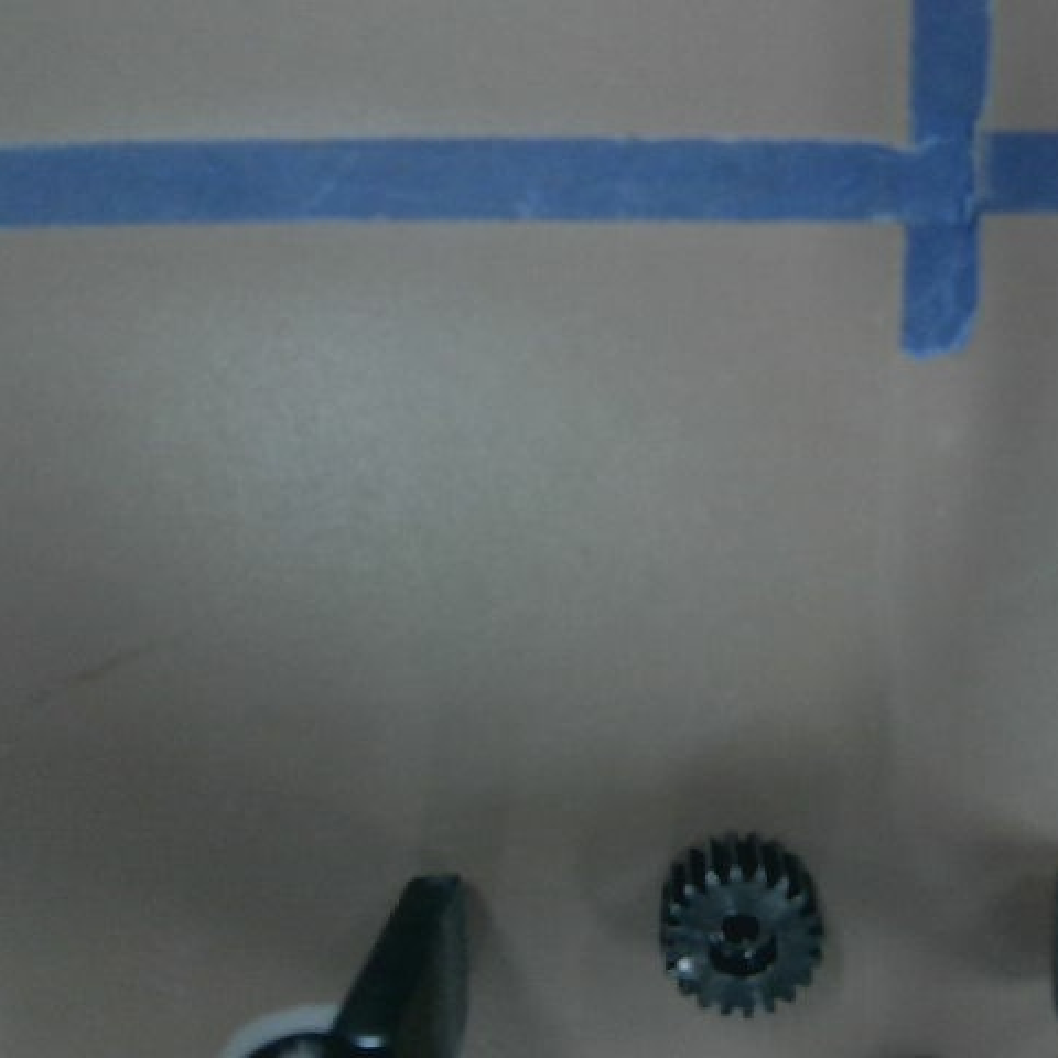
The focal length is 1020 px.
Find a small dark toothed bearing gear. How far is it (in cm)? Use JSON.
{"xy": [743, 926], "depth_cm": 13.8}
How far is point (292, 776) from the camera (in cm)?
14.1
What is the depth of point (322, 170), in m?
0.128
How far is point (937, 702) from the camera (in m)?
0.140
